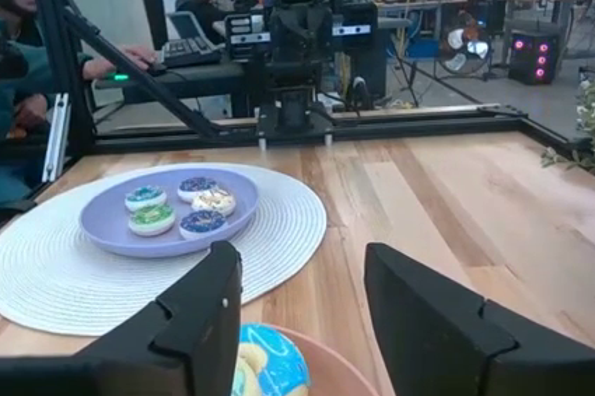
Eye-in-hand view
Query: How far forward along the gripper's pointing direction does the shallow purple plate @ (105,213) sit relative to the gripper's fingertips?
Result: Still 37.0 centimetres.
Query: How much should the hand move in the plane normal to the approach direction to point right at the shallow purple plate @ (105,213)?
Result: Move the gripper 18.5 centimetres left and 15.7 centimetres down.
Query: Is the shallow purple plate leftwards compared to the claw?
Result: yes
